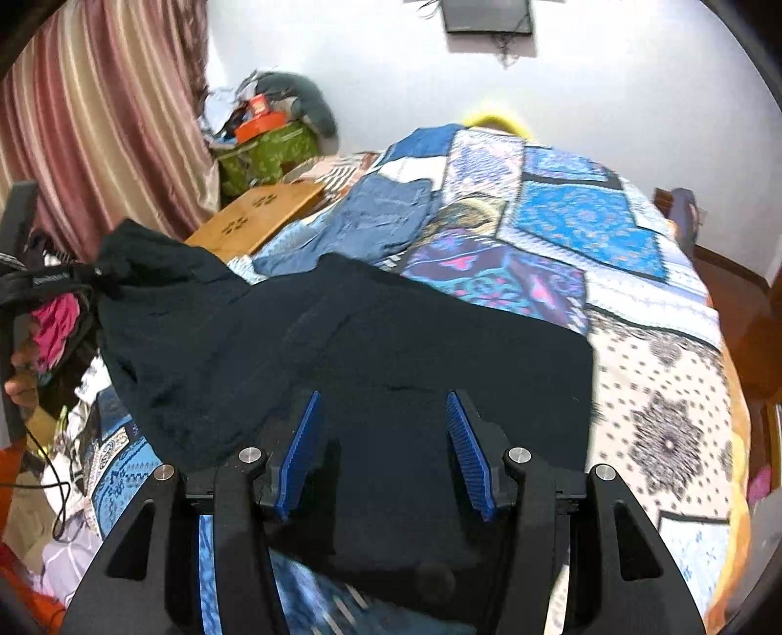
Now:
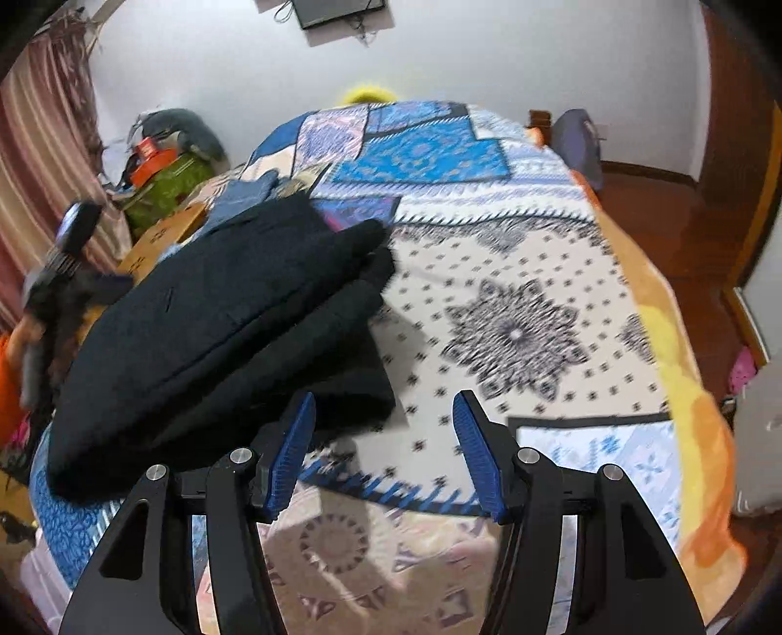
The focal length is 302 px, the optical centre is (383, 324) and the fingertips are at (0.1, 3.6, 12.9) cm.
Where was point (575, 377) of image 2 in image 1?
[694, 485]
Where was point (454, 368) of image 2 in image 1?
[635, 466]
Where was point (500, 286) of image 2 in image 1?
[665, 400]
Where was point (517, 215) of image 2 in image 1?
[677, 331]
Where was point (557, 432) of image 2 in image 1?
[678, 524]
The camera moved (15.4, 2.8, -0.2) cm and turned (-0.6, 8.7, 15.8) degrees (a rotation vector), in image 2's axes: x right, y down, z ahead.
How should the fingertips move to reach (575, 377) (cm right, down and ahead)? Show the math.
Match in image 1: (694, 485)
Lens distortion: too large to triangulate
Depth ≈ 16.7 cm
Right of the camera ≈ 12.6 cm
Down from the camera ≈ 3.5 cm
From the fingertips = (right, down, depth) - fingertips = (12.6, 3.5, 16.7) - (0.1, 3.6, 12.9) = (12.5, -0.1, 3.8) cm
Would the fingertips close on that exact spot? no
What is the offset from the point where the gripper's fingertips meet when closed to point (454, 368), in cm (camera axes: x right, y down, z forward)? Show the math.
Match in image 1: (635, 466)
Lens distortion: too large to triangulate
Depth ≈ 19.1 cm
Right of the camera ≈ 4.7 cm
Down from the camera ≈ 2.9 cm
From the fingertips = (right, down, depth) - fingertips = (4.7, 2.9, 19.1) - (0.1, 3.6, 12.9) = (4.6, -0.7, 6.2) cm
Would the fingertips close on that exact spot? no
